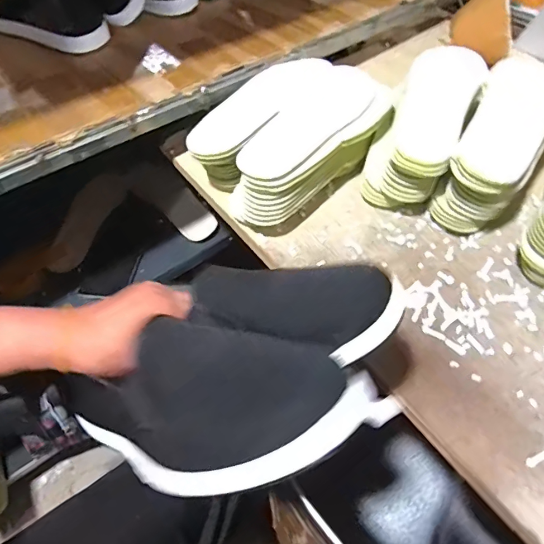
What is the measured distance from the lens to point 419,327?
43.6cm

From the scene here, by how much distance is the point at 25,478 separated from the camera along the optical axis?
87.6 centimetres

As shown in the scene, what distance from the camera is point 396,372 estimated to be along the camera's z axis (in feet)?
1.34

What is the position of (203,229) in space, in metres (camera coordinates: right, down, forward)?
(-0.123, -0.077, 0.783)

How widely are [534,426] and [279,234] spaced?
12.42 inches

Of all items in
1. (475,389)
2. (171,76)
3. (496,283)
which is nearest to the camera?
(475,389)

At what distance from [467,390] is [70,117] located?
51.4 centimetres

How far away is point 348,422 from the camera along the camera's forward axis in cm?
20.0

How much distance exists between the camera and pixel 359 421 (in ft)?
0.66

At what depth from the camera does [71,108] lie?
1.698 ft

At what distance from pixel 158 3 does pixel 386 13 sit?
0.35 meters

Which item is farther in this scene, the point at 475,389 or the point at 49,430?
the point at 49,430

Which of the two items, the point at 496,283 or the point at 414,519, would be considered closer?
the point at 496,283

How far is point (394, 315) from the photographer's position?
0.27 metres

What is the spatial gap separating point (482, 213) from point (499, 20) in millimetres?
365

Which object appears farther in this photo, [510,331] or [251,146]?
[251,146]

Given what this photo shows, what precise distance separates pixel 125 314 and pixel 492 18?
2.234 ft

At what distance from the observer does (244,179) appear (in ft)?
1.56

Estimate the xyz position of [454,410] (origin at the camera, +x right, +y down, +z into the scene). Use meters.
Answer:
(0.162, 0.123, 0.388)

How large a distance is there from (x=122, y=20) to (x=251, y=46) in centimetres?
19.7

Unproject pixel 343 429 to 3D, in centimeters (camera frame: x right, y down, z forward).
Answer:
(3.2, 7.2, 19.9)

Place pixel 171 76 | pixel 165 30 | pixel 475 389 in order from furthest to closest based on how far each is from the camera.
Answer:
pixel 165 30 > pixel 171 76 > pixel 475 389

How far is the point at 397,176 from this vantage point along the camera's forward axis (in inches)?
19.15
